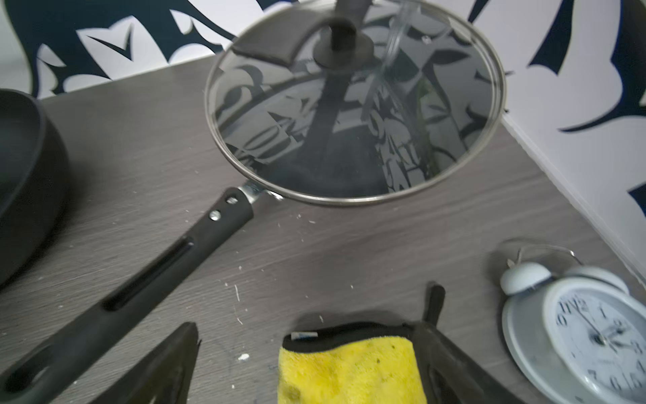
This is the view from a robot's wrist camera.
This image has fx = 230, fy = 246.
**pointing at the yellow cloth at (349, 371): required horizontal and vertical move**
Roughly 31 millimetres right and 110 millimetres down.

**How deep is the yellow cloth at (349, 371) relative to the fingertips, in the gripper's pointing direction?**
The yellow cloth at (349, 371): 46 millimetres.

